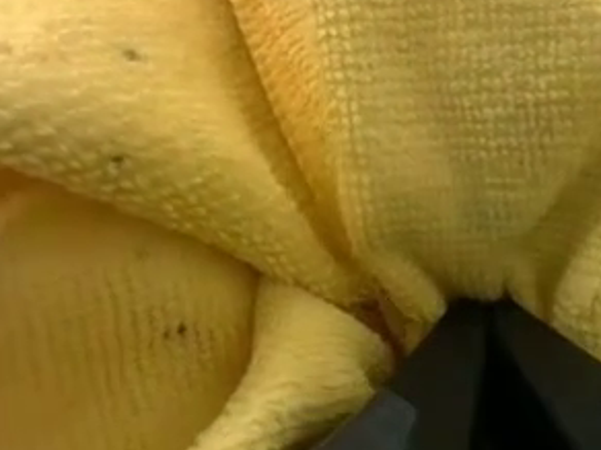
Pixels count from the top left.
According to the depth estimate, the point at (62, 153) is 8.3 cm from the camera.
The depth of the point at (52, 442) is 8.7 cm.
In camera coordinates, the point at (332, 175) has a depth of 9.1 cm.
